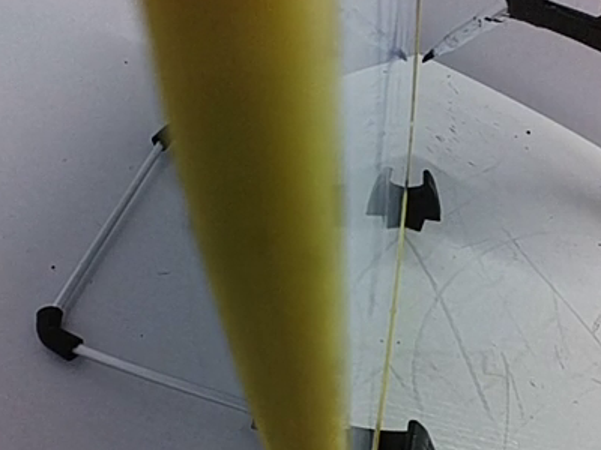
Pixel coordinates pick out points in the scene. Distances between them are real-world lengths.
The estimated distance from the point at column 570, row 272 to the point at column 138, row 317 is 276 mm.
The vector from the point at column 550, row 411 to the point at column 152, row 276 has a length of 212 mm.
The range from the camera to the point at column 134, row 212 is 247 mm.
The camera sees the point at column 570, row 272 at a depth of 316 mm.
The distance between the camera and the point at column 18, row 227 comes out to 219 mm.
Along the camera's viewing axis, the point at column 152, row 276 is 225 mm out.
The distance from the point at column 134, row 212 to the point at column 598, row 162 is 432 mm.
